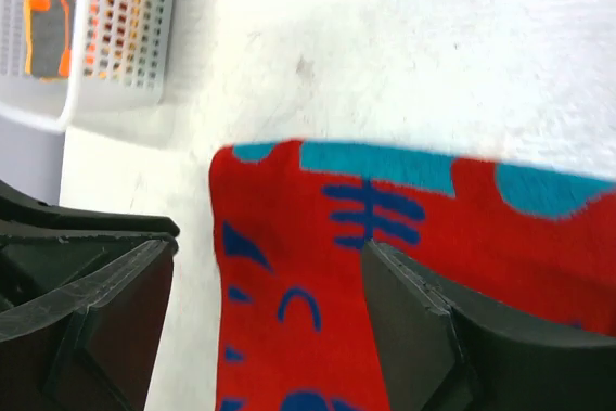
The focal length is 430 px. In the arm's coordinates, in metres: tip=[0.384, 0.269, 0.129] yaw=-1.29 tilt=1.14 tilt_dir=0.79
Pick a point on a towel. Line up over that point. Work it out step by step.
Towel: at (525, 235)
Going straight down, the gripper lands at: (418, 233)
Error right in the picture ≈ 0.052 m
Error up in the picture ≈ 0.001 m
Picture right, in the arm's axes = (cos(yaw), sin(yaw)) = (cos(-1.29), sin(-1.29)) = (0.277, -0.961)
Picture up, in the arm's axes = (-sin(yaw), cos(yaw)) = (0.961, 0.277)
Move = error right · picture right + error up · picture up = 0.052 · (0.277, -0.961) + 0.001 · (0.961, 0.277) = (0.015, -0.050) m
Goal = tip + move = (0.384, 0.269) + (0.015, -0.050) = (0.399, 0.219) m
Length of the move = √(0.015² + (-0.050)²) = 0.052 m
Lined up already (within 0.02 m)? 0.052 ≥ 0.02, so no
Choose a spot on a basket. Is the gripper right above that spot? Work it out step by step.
Basket: at (123, 11)
Going straight down, the gripper lands at: (418, 233)
Error right in the picture ≈ -0.243 m
Error up in the picture ≈ 0.188 m
Picture right, in the arm's axes = (cos(yaw), sin(yaw)) = (cos(-1.29), sin(-1.29)) = (0.277, -0.961)
Picture up, in the arm's axes = (-sin(yaw), cos(yaw)) = (0.961, 0.277)
Move = error right · picture right + error up · picture up = -0.243 · (0.277, -0.961) + 0.188 · (0.961, 0.277) = (0.113, 0.286) m
Goal = tip + move = (0.384, 0.269) + (0.113, 0.286) = (0.497, 0.555) m
Length of the move = √(0.113² + 0.286²) = 0.308 m
Lined up (within 0.02 m)? 0.308 ≥ 0.02, so no
